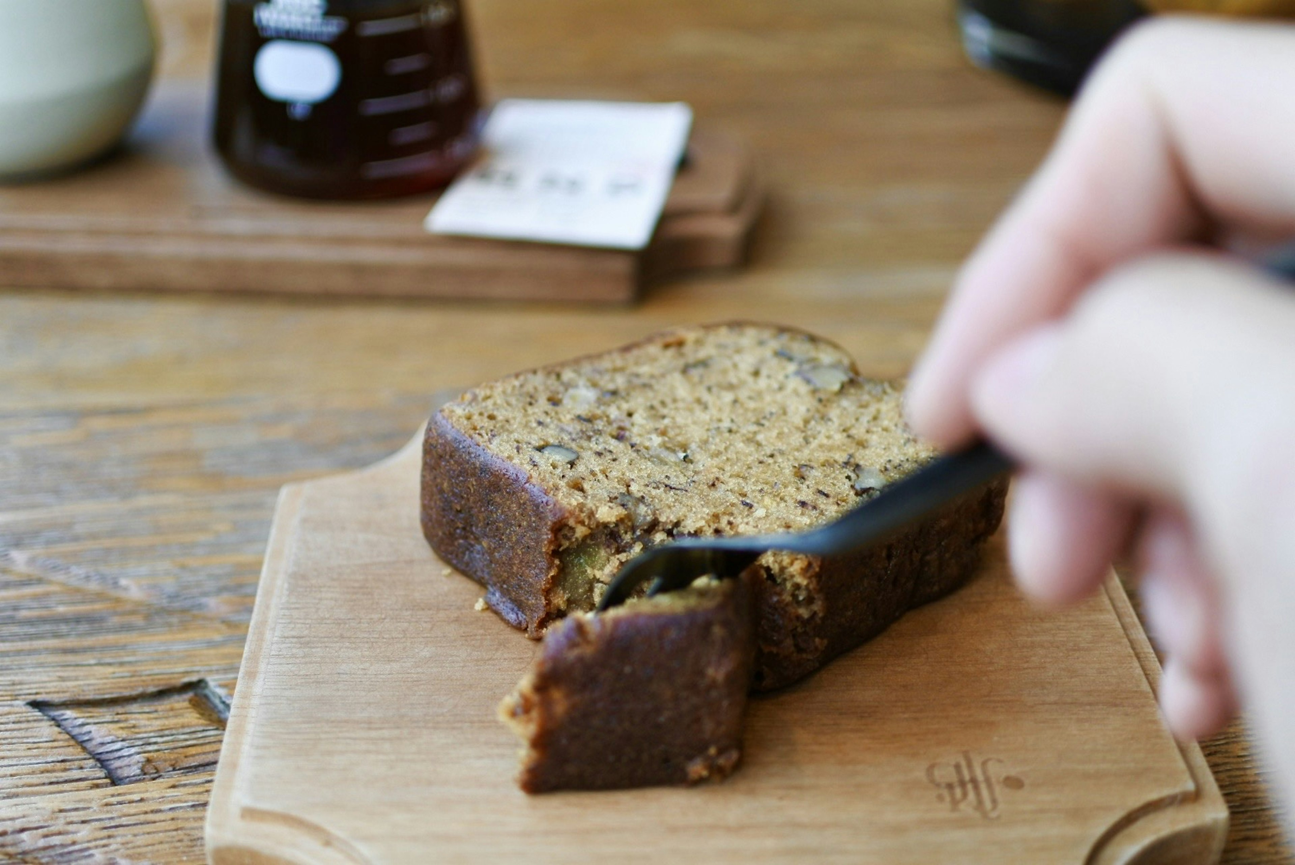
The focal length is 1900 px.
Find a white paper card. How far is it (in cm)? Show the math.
Position in the image: (570, 172)
Edge pixels: (428, 214), (684, 146)
Size in the image = sqrt((684 - 428)^2 + (214 - 146)^2) = 265 px
True size ≈ 6.6 cm
Distance from the camera = focal length * true size / size in the image = 1900 * 6.6 / 265 = 47.3 cm
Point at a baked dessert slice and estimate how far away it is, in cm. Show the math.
Position in the image: (692, 473)
Edge pixels: (428, 463), (997, 509)
Size in the image = sqrt((997 - 428)^2 + (509 - 463)^2) = 571 px
True size ≈ 10.0 cm
Distance from the camera = focal length * true size / size in the image = 1900 * 10.0 / 571 = 33.3 cm
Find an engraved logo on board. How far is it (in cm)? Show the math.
Position in the image: (971, 783)
Edge pixels: (926, 778), (1023, 786)
Size in the image = sqrt((1023 - 926)^2 + (786 - 778)^2) = 97 px
True size ≈ 1.5 cm
Distance from the camera = focal length * true size / size in the image = 1900 * 1.5 / 97 = 29.4 cm
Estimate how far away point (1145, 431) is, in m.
0.23
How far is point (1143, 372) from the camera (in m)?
0.22
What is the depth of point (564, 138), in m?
0.50
